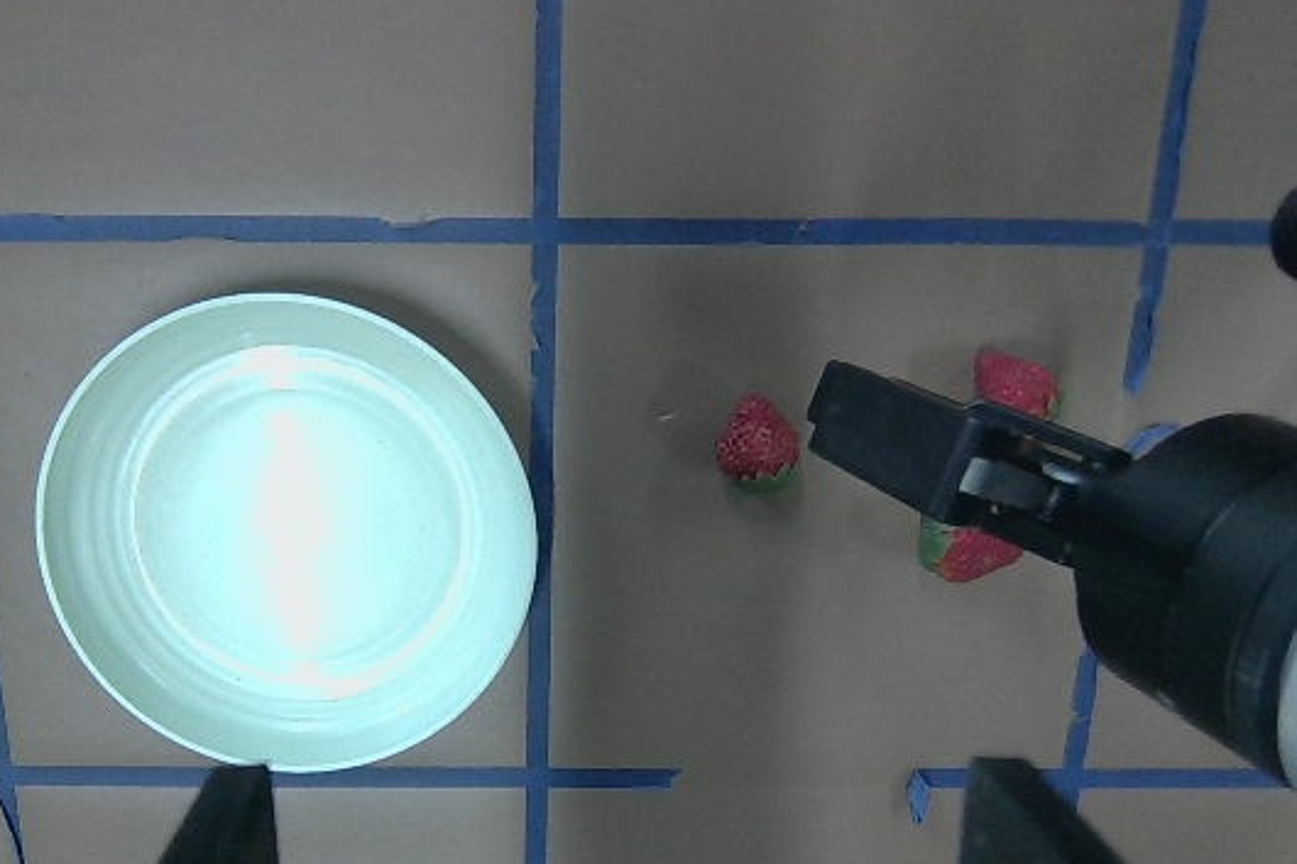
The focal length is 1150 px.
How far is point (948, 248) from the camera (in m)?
0.444
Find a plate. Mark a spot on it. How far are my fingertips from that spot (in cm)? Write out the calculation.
Where the fingertips would meet: pixel (616, 792), depth ≈ 15.9 cm
Plate: pixel (287, 517), depth ≈ 46.8 cm
Forward = object depth - fingertip depth = 46.8 - 15.9 = 30.9 cm
Right of the fingertips ≈ -11.2 cm
Down from the fingertips ≈ -3.7 cm
Distance = sqrt(forward^2 + right^2 + down^2) = sqrt(30.9^2 + (-11.2)^2 + (-3.7)^2) = 33.1 cm
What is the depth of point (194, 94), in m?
0.428
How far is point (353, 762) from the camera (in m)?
0.479
